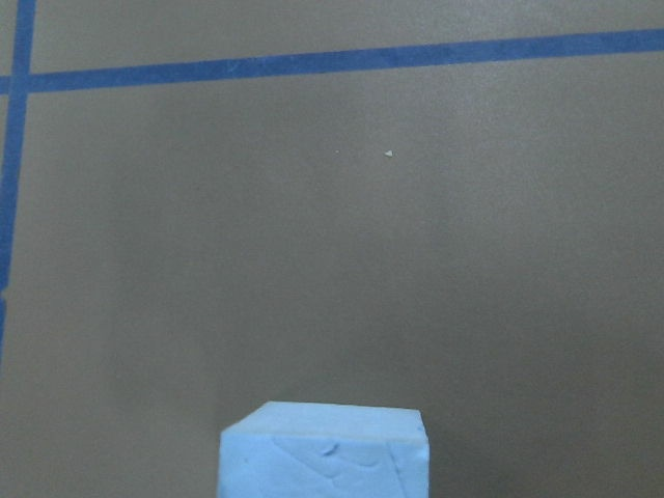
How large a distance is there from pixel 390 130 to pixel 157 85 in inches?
4.46

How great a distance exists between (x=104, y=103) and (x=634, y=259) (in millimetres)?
245

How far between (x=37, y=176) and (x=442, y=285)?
196 millimetres

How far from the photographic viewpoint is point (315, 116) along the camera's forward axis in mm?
216

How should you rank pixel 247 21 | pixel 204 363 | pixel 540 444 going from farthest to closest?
pixel 247 21 > pixel 204 363 > pixel 540 444

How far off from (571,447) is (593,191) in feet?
0.335

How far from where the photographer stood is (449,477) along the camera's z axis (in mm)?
188

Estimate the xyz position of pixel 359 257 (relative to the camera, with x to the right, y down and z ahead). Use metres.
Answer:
(0.012, 0.005, 0.204)

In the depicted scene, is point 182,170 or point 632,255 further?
point 182,170

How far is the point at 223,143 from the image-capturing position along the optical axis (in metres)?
0.219

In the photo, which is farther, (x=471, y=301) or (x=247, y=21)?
(x=247, y=21)

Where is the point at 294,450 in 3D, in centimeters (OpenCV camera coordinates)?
(-1.1, 5.9, 13.9)

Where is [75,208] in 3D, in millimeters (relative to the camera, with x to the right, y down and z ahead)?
(-120, -18, 224)

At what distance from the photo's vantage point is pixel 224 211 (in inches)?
8.46

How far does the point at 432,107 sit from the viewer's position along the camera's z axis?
0.688 feet

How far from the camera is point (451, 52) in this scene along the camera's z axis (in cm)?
21.2

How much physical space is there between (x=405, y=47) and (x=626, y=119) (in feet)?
0.323

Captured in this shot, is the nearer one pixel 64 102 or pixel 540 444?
pixel 540 444

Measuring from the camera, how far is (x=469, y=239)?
20.0cm

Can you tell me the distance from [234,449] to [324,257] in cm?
8.9

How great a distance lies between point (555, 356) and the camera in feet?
0.621

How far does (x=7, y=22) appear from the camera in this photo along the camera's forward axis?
0.243 meters

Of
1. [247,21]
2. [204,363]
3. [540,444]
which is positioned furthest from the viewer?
[247,21]
